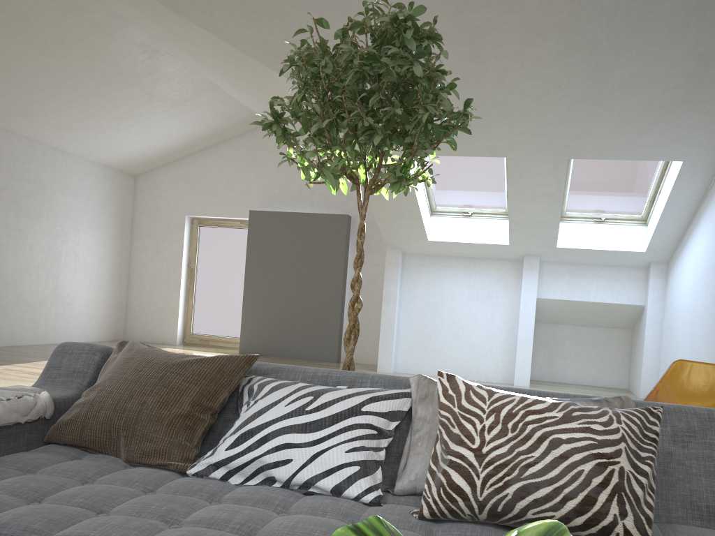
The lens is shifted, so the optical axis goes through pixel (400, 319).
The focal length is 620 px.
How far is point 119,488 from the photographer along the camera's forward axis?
4.91 feet

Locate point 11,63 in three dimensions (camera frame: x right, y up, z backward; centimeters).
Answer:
(-415, 274, -662)

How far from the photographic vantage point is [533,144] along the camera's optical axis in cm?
596

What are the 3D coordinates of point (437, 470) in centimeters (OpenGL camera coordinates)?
(9, -36, -149)

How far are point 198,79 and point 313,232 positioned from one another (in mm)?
2622

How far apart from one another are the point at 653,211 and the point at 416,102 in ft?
18.6

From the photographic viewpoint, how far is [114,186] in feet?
32.6

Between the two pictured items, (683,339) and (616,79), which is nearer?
(616,79)

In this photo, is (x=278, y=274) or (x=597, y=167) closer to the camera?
(x=597, y=167)

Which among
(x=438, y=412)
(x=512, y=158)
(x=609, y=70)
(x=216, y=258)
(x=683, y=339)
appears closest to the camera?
(x=438, y=412)

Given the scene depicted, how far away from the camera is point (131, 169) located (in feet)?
33.2

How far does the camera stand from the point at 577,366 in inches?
351

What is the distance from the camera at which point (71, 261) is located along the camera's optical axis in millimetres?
9154

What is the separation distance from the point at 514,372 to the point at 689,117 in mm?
3830

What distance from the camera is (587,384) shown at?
889 cm

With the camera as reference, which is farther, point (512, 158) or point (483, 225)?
point (483, 225)

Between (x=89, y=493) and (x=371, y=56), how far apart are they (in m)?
1.49

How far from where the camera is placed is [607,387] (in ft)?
28.8

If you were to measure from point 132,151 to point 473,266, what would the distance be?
5543 millimetres

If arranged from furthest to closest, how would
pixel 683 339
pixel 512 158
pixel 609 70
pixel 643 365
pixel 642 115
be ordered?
1. pixel 643 365
2. pixel 683 339
3. pixel 512 158
4. pixel 642 115
5. pixel 609 70

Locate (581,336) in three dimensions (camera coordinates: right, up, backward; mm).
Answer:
(2609, -239, -8904)

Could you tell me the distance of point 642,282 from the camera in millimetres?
7936

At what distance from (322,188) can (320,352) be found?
2.59 m
